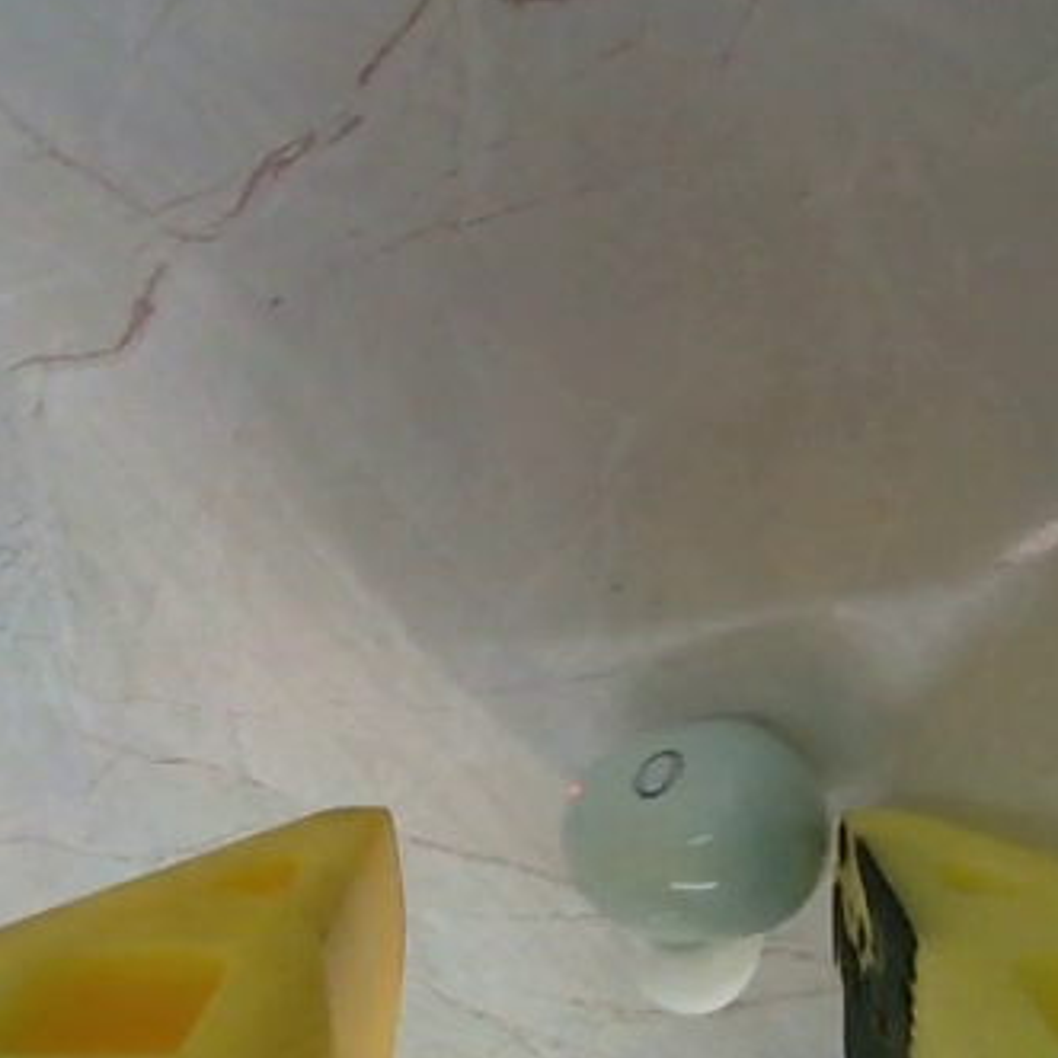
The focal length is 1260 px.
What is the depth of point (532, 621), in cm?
10.5
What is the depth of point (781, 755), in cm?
9.5
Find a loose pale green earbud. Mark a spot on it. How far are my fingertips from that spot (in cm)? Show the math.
Where the fingertips would meet: at (615, 874), depth: about 9.3 cm
Loose pale green earbud: at (692, 819), depth: about 9.1 cm
Ahead = object depth - fingertip depth = 9.1 - 9.3 = -0.2 cm
Right of the fingertips: about 0.6 cm
Down from the fingertips: about -0.5 cm
Distance = sqrt(ahead^2 + right^2 + down^2) = sqrt((-0.2)^2 + 0.6^2 + (-0.5)^2) = 0.8 cm
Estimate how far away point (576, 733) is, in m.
0.108
